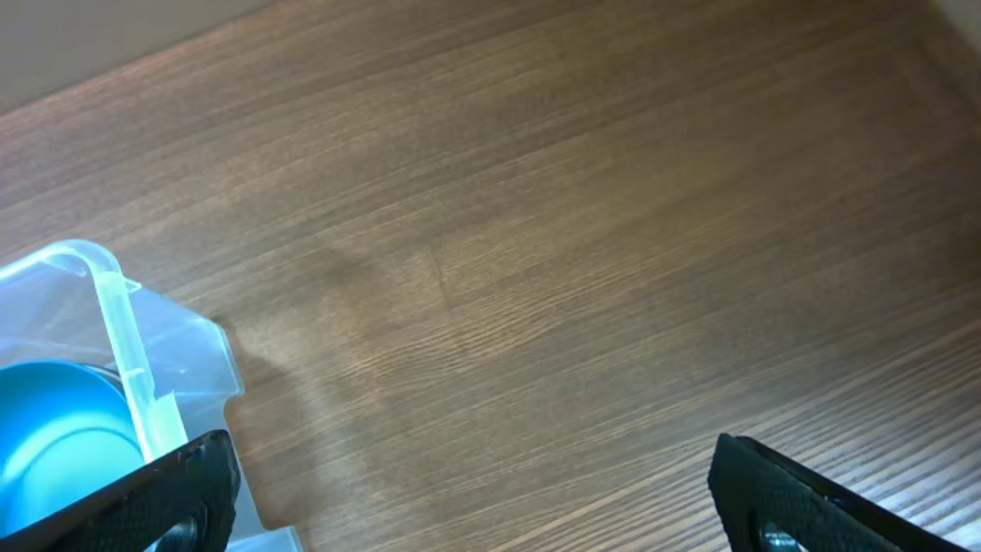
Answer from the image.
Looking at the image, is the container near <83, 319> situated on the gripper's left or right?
left

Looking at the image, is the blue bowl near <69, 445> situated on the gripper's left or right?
left

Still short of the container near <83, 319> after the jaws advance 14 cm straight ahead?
yes

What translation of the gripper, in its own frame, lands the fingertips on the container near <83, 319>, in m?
left 0.257 m, down 0.085 m, forward 0.199 m

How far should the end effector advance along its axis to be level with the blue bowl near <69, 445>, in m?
0.185 m

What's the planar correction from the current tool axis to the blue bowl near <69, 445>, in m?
left 0.287 m, down 0.176 m

